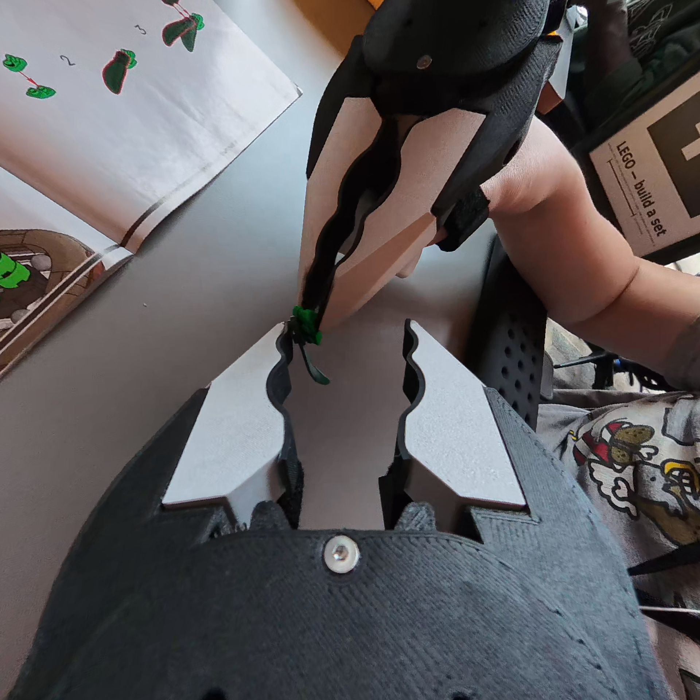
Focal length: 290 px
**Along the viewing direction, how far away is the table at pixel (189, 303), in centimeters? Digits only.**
16.3

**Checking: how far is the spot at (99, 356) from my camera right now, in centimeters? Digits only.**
13.8

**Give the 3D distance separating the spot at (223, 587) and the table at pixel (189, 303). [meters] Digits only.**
0.149

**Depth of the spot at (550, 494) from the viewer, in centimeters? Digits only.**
6.3

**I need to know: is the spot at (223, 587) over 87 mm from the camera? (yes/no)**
No

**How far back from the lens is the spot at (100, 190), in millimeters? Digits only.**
147

